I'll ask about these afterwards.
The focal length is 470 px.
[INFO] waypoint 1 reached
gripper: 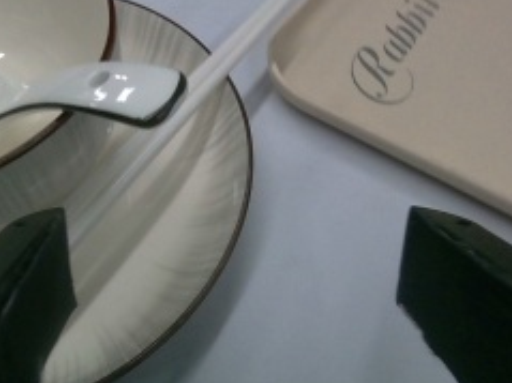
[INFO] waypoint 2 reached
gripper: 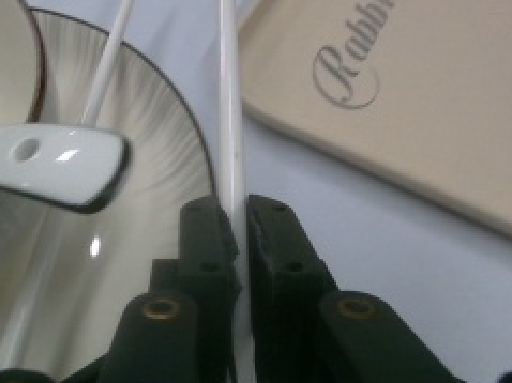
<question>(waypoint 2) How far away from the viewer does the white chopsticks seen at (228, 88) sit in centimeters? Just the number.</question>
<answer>16.6</answer>
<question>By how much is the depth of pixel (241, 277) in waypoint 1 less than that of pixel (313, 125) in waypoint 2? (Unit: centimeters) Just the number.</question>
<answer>2.9</answer>
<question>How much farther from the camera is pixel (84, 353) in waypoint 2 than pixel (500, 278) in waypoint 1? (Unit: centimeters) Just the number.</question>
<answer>6.3</answer>
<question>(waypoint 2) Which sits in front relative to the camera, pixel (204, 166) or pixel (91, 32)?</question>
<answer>pixel (204, 166)</answer>
